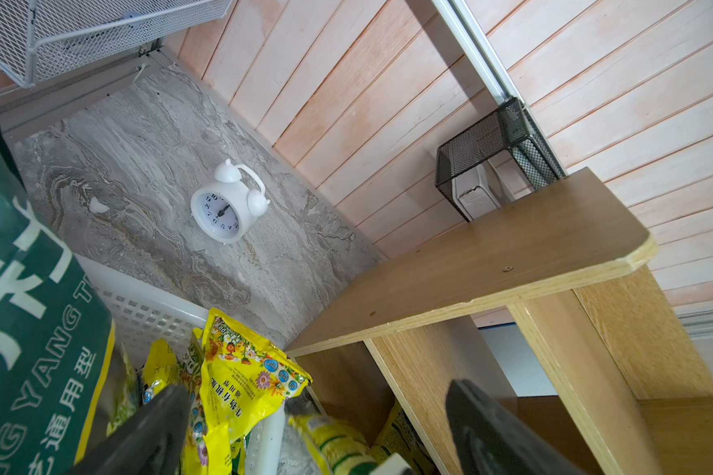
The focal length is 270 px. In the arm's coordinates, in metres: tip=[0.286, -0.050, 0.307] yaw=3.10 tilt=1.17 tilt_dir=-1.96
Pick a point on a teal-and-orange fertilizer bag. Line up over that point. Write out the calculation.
Teal-and-orange fertilizer bag: at (29, 360)
Going straight down, the gripper lands at: (141, 414)
Gap right in the image ≈ -0.082 m
Gap up in the image ≈ 0.009 m
Image right, in the arm's axes = (cos(yaw), sin(yaw)) = (cos(3.10), sin(3.10)) = (-0.999, 0.042)
Image up, in the arm's axes = (-sin(yaw), cos(yaw)) = (-0.042, -0.999)
Move = gap right * image right + gap up * image up = -0.082 * (-0.999, 0.042) + 0.009 * (-0.042, -0.999) = (0.082, -0.012) m
Goal = tip + move = (0.286, -0.050) + (0.082, -0.012) = (0.368, -0.062) m
Distance to move = sqrt(0.082^2 + (-0.012)^2) = 0.083 m
Lined up before the move (within 0.02 m)? 0.083 >= 0.02, so no
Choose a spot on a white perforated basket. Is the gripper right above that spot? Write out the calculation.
White perforated basket: at (151, 315)
Going straight down, the gripper lands at: (141, 414)
Gap right in the image ≈ -0.029 m (measured parallel to the ground, though from here the point appears right of the landing spot)
Gap up in the image ≈ 0.070 m
Image right, in the arm's axes = (cos(yaw), sin(yaw)) = (cos(3.10), sin(3.10)) = (-0.999, 0.042)
Image up, in the arm's axes = (-sin(yaw), cos(yaw)) = (-0.042, -0.999)
Move = gap right * image right + gap up * image up = -0.029 * (-0.999, 0.042) + 0.070 * (-0.042, -0.999) = (0.026, -0.071) m
Goal = tip + move = (0.286, -0.050) + (0.026, -0.071) = (0.312, -0.121) m
Distance to move = sqrt(0.026^2 + (-0.071)^2) = 0.076 m
Lined up (within 0.02 m)? 0.076 >= 0.02, so no
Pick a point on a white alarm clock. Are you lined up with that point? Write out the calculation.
White alarm clock: at (228, 206)
Going straight down, the gripper lands at: (141, 414)
Gap right in the image ≈ 0.024 m
Gap up in the image ≈ 0.227 m
Image right, in the arm's axes = (cos(yaw), sin(yaw)) = (cos(3.10), sin(3.10)) = (-0.999, 0.042)
Image up, in the arm's axes = (-sin(yaw), cos(yaw)) = (-0.042, -0.999)
Move = gap right * image right + gap up * image up = 0.024 * (-0.999, 0.042) + 0.227 * (-0.042, -0.999) = (-0.034, -0.226) m
Goal = tip + move = (0.286, -0.050) + (-0.034, -0.226) = (0.252, -0.276) m
Distance to move = sqrt((-0.034)^2 + (-0.226)^2) = 0.229 m
Lined up (within 0.02 m)? 0.229 >= 0.02, so no
